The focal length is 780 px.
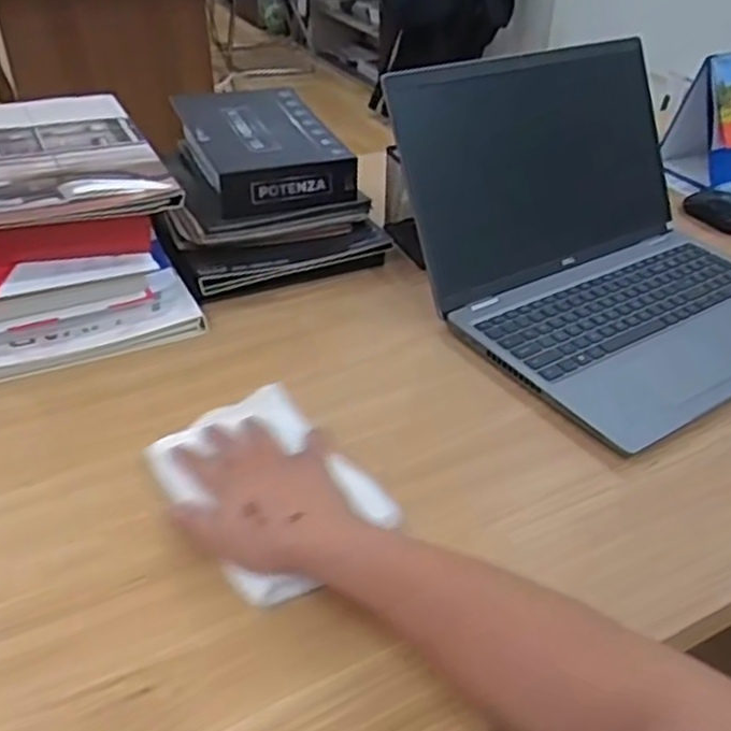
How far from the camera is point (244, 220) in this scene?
0.788 m

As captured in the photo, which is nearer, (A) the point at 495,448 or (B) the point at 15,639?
(B) the point at 15,639

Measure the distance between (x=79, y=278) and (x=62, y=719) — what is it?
0.380m

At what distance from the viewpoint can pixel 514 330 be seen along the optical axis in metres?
0.713

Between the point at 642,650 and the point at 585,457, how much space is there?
10.16 inches

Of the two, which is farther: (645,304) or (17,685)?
(645,304)

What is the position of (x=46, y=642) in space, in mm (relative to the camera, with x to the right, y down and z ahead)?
(-186, 162, 464)

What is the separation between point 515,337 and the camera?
705mm

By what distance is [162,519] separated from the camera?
0.541 m

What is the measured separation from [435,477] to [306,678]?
0.294 meters

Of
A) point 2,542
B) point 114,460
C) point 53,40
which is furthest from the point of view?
point 53,40

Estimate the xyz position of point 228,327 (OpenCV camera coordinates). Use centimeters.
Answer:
(-13.1, -3.6, 75.9)

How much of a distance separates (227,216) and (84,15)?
166.9cm

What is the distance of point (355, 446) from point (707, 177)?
0.616 m

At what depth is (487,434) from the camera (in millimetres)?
674

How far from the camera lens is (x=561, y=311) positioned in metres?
0.741

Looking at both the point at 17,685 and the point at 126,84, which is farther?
the point at 126,84

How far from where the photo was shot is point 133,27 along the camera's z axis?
219.0 cm

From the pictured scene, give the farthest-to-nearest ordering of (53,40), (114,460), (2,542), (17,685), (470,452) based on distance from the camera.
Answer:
(53,40) → (470,452) → (114,460) → (2,542) → (17,685)

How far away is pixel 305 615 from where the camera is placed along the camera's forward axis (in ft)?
1.532

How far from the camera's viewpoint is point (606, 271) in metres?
0.801

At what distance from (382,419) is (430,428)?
4.9 centimetres

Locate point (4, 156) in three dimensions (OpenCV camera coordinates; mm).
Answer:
(-322, -187, 723)
